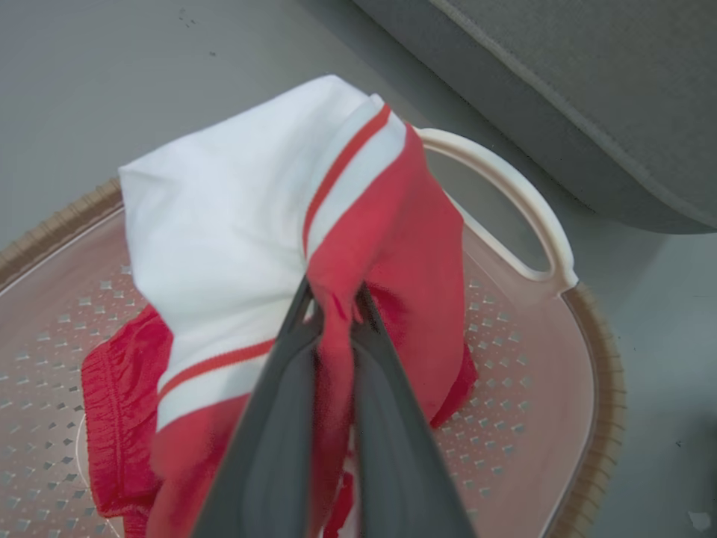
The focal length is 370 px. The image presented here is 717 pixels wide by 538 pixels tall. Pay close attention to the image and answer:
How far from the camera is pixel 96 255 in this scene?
0.159 meters

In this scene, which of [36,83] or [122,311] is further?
[36,83]

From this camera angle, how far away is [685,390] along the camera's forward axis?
381 millimetres

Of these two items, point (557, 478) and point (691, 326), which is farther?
point (691, 326)

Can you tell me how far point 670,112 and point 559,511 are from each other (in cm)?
24.9

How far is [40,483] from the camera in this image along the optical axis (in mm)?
175

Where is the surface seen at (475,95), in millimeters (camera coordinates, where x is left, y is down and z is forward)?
(-110, -164, 347)

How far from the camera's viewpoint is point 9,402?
0.511 ft

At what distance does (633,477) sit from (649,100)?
315mm

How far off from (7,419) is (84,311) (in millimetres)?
62

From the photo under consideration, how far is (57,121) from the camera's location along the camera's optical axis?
1.036 feet

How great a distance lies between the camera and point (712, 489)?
13.89 inches

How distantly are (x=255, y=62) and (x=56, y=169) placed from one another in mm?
232

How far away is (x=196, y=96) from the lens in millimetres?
358

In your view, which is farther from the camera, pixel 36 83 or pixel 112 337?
pixel 36 83

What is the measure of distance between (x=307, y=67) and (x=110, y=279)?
0.334 meters

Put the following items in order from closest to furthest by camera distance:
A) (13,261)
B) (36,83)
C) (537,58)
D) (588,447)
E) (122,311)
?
(13,261) → (588,447) → (122,311) → (537,58) → (36,83)

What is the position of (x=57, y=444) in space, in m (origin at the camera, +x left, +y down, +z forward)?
(0.171, 0.101, 0.189)

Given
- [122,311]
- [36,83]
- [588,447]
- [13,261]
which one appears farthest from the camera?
[36,83]

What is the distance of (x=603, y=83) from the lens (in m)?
0.258

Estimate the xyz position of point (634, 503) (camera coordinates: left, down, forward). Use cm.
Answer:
(-24.1, 20.5, 33.2)

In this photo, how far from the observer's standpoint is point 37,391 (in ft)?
0.559

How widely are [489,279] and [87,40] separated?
0.465 meters
